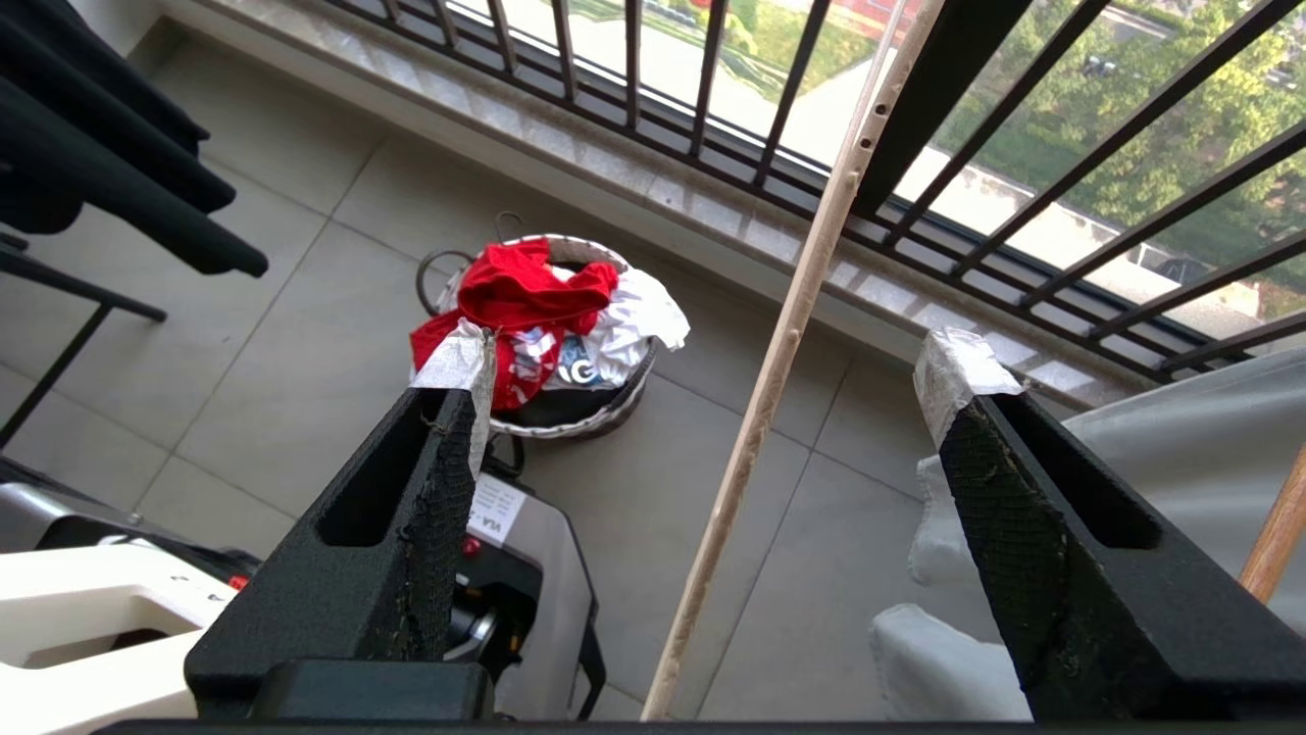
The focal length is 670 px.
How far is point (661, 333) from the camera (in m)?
1.090
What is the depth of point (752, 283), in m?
1.386
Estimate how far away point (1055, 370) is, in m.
1.182
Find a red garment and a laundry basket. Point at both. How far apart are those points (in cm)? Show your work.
Red garment: at (514, 299), depth ≈ 108.5 cm
Laundry basket: at (578, 414), depth ≈ 111.1 cm
Offset across the image ≈ 21.3 cm
Depth offset = 111.1 − 108.5 = 2.6 cm
Straight-line distance = √(offset across the image² + depth offset²) = √(21.3² + 2.6²) = 21.5 cm
